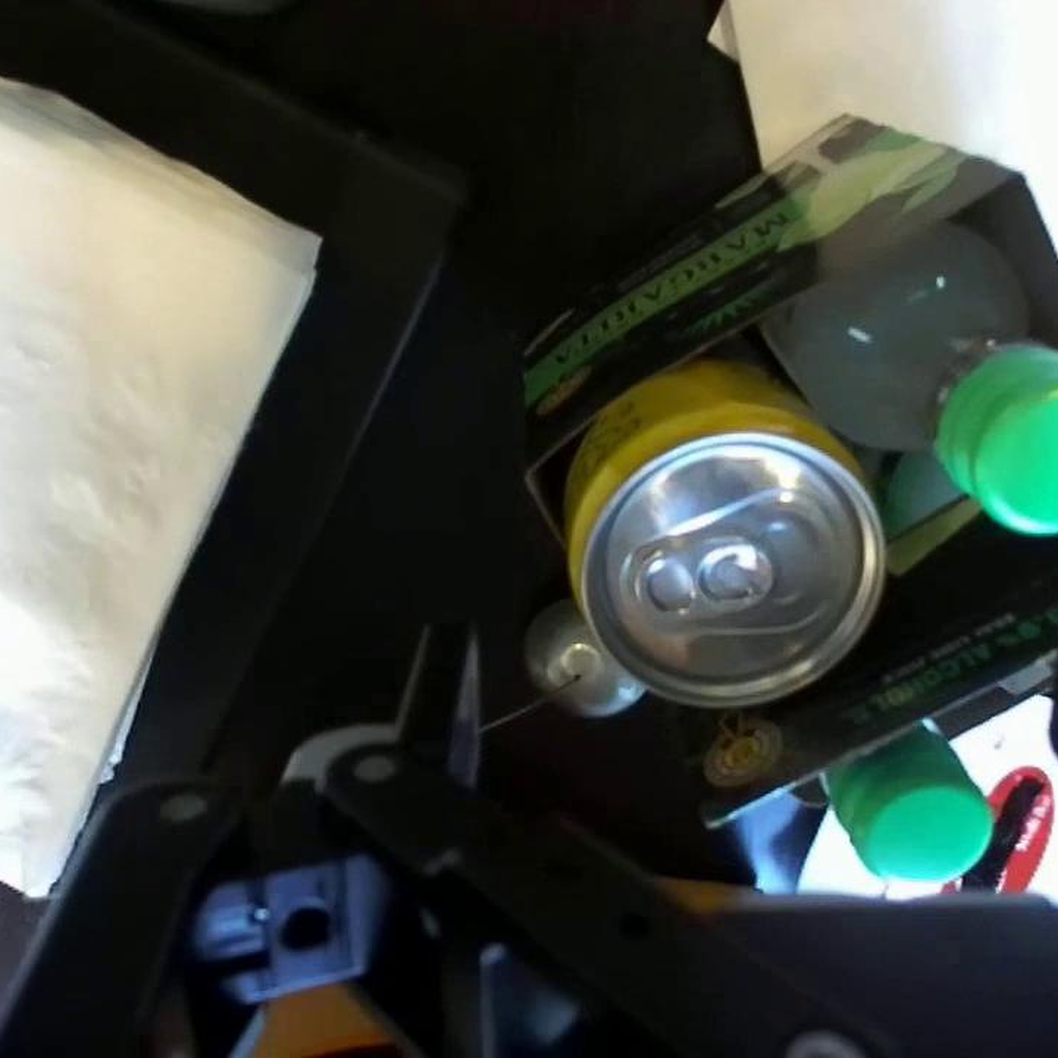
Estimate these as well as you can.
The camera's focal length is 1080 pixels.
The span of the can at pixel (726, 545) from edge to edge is 2.2in.
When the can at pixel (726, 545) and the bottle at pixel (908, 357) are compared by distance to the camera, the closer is the can.
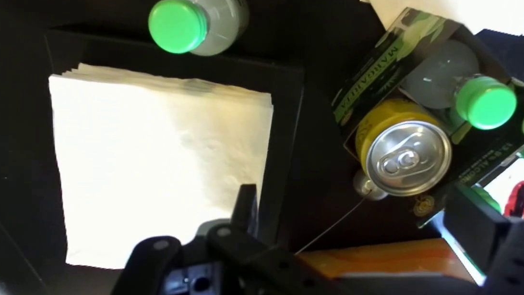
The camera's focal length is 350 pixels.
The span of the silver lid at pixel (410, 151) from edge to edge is 2.2in.
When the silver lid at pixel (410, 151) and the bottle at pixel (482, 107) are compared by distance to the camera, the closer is the bottle.
